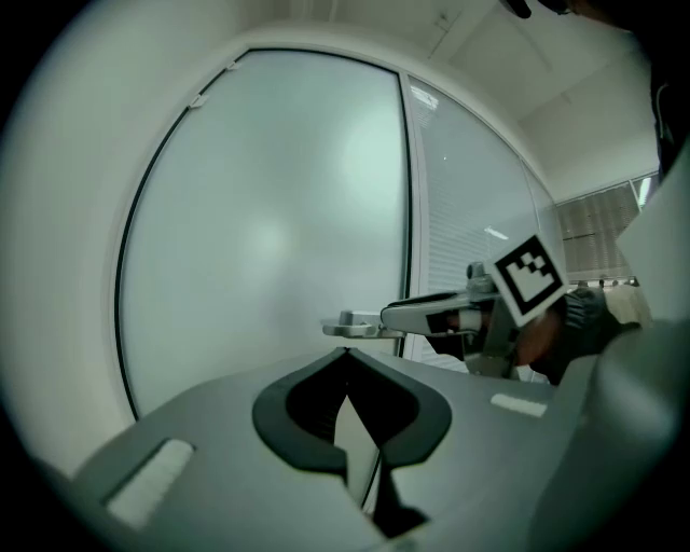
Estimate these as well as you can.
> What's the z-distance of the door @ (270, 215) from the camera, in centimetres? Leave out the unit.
35.5
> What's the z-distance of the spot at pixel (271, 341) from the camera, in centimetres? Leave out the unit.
34.2
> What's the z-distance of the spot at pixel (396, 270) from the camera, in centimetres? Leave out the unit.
41.5
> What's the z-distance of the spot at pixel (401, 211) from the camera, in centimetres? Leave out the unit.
42.8
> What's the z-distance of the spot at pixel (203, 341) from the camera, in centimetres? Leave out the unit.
30.5
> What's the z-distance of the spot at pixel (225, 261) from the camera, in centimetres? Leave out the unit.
32.8
